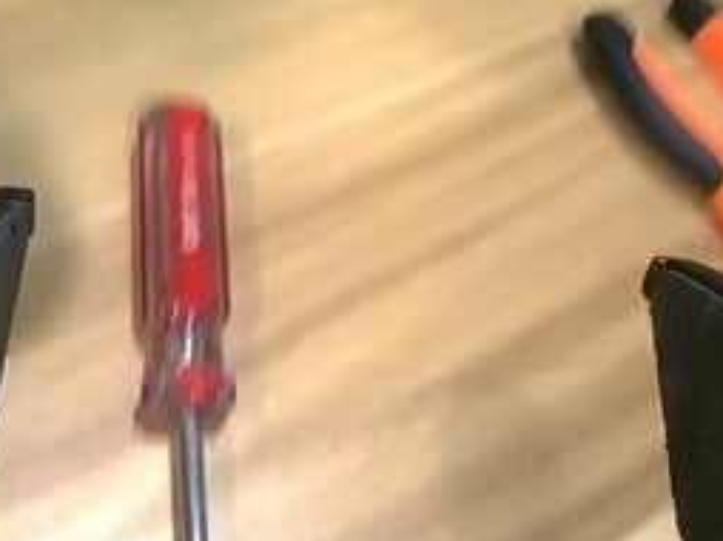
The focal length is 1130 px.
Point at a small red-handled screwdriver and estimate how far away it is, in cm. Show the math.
Position in the image: (177, 214)
Opposite edges: (144, 352), (221, 350)
Size in the image = √((221 − 144)² + (352 − 350)²) = 77 px
Real size ≈ 2.0 cm
Distance = focal length × real size ÷ size in the image = 1130 × 2.0 ÷ 77 = 29.4 cm
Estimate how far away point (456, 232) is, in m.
0.316
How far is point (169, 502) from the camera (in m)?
0.268
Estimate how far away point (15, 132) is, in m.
0.322
